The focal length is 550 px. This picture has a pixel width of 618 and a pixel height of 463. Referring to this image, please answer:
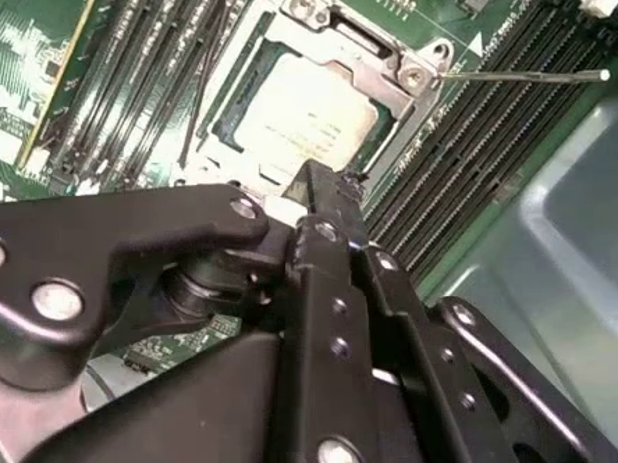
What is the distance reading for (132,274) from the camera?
9.2 centimetres

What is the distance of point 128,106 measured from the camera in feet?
0.649

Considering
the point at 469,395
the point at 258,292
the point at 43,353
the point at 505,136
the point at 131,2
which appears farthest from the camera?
the point at 505,136

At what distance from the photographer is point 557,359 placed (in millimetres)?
175

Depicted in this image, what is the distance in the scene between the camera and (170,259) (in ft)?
0.322

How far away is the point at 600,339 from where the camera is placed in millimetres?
165

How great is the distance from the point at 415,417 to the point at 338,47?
0.454 feet

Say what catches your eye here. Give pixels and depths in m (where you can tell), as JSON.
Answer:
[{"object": "cpu cover", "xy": [369, 41], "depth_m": 0.192}, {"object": "thin wire locking lever", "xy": [522, 75]}]

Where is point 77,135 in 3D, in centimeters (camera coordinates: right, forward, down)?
(-8.6, 20.0, -3.6)

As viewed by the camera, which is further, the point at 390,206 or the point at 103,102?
the point at 390,206

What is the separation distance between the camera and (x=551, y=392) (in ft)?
0.356

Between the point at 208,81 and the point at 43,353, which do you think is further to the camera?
the point at 208,81

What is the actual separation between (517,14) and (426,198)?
2.91 inches

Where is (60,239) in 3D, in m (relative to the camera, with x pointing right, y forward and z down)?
(-0.036, 0.078, 0.001)

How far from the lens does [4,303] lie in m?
0.063

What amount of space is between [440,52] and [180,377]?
165 millimetres

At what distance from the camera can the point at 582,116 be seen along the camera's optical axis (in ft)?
0.700
